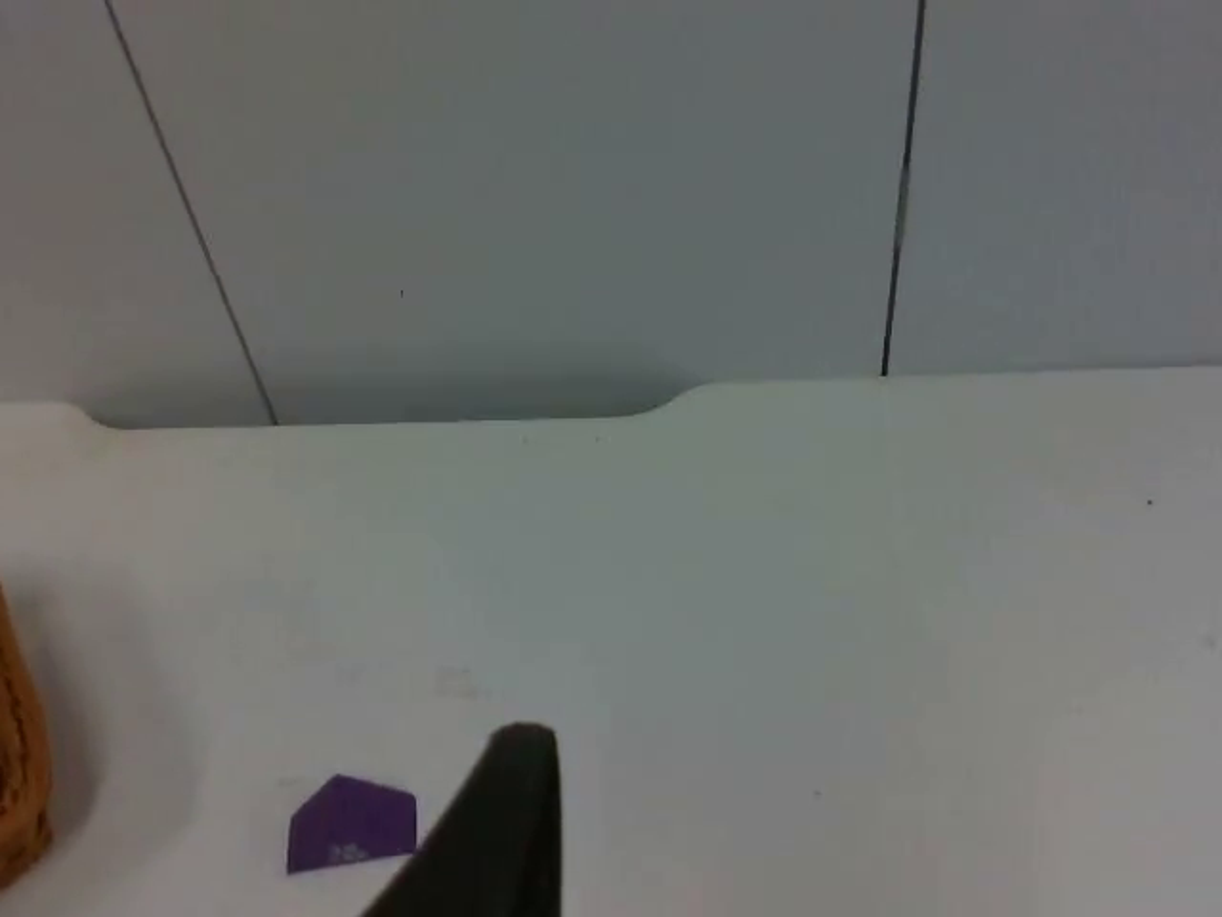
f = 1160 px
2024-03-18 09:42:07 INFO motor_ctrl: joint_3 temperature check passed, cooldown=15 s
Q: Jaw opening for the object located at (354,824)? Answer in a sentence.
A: To grasp the object located at (354,824), the gripper must open about 5.8cm.
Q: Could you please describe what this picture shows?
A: A dark gripper finger reaches over a white surface holding a small purple angular piece, with part of an orange-brown object at the left edge and pale panels behind.
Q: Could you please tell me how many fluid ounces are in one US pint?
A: 16 US fluid ounces
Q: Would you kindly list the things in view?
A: A purple angular piece, part of an orange-brown object, a dark gripper finger, a white surface and pale panels.
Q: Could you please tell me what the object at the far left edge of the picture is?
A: An orange-brown object, possibly a basket
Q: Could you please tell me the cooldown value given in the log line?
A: 15 s
